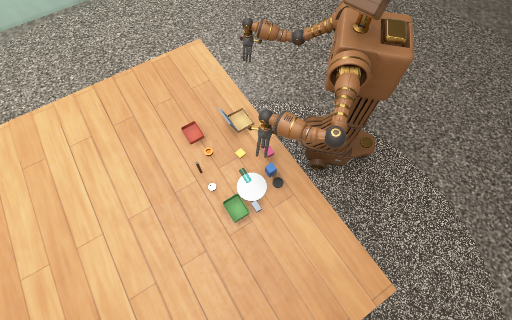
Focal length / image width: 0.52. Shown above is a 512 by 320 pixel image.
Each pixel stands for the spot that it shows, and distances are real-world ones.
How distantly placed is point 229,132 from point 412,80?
2256mm

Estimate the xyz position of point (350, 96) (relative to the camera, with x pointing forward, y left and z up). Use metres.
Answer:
(1.263, -0.441, 0.296)

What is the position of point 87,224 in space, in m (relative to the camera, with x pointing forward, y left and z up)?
(1.462, 0.910, -0.348)

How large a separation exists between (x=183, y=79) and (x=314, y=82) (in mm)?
1500

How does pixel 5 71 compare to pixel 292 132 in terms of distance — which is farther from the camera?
pixel 5 71

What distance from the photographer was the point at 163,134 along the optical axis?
67.15 inches

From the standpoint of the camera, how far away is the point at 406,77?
2881mm

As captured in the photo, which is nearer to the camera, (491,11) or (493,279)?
(493,279)

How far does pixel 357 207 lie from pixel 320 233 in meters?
0.98

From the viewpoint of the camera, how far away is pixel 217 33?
3.19 meters

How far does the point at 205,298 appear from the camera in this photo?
4.278ft

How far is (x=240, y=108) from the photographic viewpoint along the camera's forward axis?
1757 millimetres

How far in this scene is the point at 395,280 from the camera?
6.646 feet

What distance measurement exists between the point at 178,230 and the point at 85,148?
807 millimetres

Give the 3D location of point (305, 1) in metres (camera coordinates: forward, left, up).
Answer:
(3.434, -0.628, 2.009)

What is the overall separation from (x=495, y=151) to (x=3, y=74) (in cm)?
502.9

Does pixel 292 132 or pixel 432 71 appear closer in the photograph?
pixel 292 132

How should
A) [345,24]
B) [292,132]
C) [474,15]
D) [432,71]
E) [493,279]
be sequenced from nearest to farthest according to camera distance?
[292,132] → [345,24] → [493,279] → [432,71] → [474,15]

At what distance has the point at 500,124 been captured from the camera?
261.7 cm

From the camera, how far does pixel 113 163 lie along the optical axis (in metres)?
1.62

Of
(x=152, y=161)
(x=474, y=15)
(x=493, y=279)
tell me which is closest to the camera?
(x=152, y=161)

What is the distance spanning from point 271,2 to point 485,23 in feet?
8.46

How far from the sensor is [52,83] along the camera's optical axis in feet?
9.43
